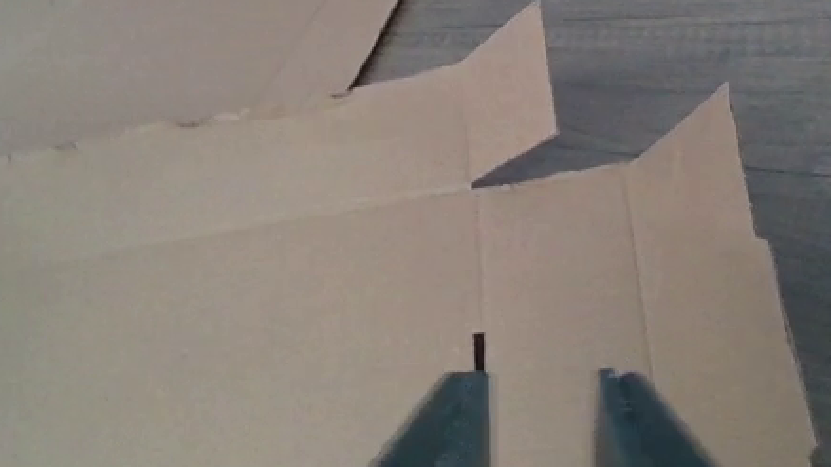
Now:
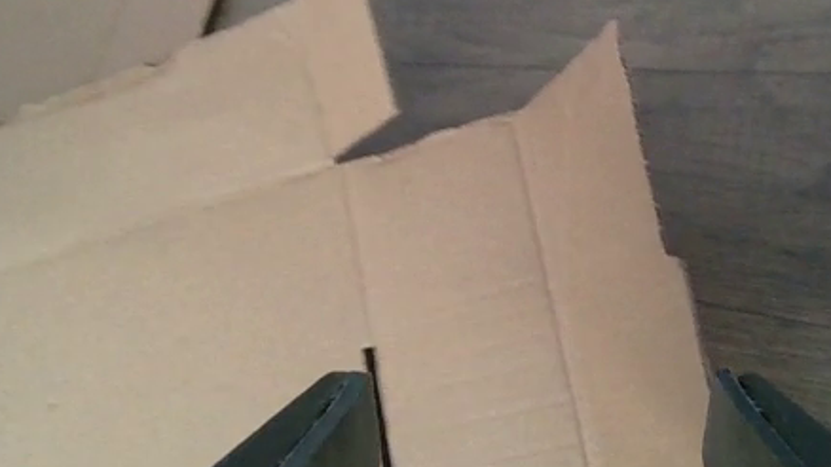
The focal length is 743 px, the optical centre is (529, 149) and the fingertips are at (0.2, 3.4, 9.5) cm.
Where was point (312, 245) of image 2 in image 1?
[442, 248]
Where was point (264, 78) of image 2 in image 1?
[424, 116]
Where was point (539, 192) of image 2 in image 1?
[642, 223]
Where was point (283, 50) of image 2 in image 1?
[445, 98]
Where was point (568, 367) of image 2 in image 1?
[651, 361]
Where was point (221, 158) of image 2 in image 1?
[376, 172]
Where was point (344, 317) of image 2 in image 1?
[462, 306]
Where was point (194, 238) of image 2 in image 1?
[341, 232]
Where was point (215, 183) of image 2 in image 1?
[367, 192]
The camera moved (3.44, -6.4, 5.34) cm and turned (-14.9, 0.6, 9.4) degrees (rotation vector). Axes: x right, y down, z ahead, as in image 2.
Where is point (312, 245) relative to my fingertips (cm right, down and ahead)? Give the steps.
In image 1: (442, 248)
Lens distortion: small
Corrected for the turn = (442, 248) rotated by (14.9, -0.6, -9.4) degrees = (436, 68)
Shift in y = 68 − 245 = -177 px
Pixels from centre = 68 − 149 = -81 px
Depth = (focal length × move down − pixels from centre × move ahead) / shift = (743 × (-6.4) − (-81) × 5.34) / (-177) = (-4755.2 − (-432.54)) / (-177) = -4322.66 / (-177) = 24.4 cm
Right of the camera = (x − centre x) × depth / focal length = (312 − 529) × 24.4 / 743 = -7.1 cm
Down from the camera = (y − centre y) × depth / focal length = (245 − 149) × 24.4 / 743 = 3.2 cm
Offset = (right, down, depth) − fingertips = (-7.1, 3.2, 24.4) − (0.2, 3.4, 9.5) = (-7.3, -0.2, 14.9) cm
If I closed now, would that point be between the fingertips? no
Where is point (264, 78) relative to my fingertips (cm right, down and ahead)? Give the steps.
In image 1: (424, 116)
Lens distortion: small
Corrected for the turn = (424, 116) rotated by (14.9, -0.6, -9.4) degrees = (391, -64)
Shift in y = -64 − 78 = -142 px
Pixels from centre = -64 − 149 = -213 px
Depth = (focal length × move down − pixels from centre × move ahead) / shift = (743 × (-6.4) − (-213) × 5.34) / (-142) = (-4755.2 − (-1137.42)) / (-142) = -3617.78 / (-142) = 25.5 cm
Right of the camera = (x − centre x) × depth / focal length = (264 − 529) × 25.5 / 743 = -9.1 cm
Down from the camera = (y − centre y) × depth / focal length = (78 − 149) × 25.5 / 743 = -2.4 cm
Offset = (right, down, depth) − fingertips = (-9.1, -2.4, 25.5) − (0.2, 3.4, 9.5) = (-9.3, -5.8, 16.0) cm
If I closed now, would that point be between the fingertips? no
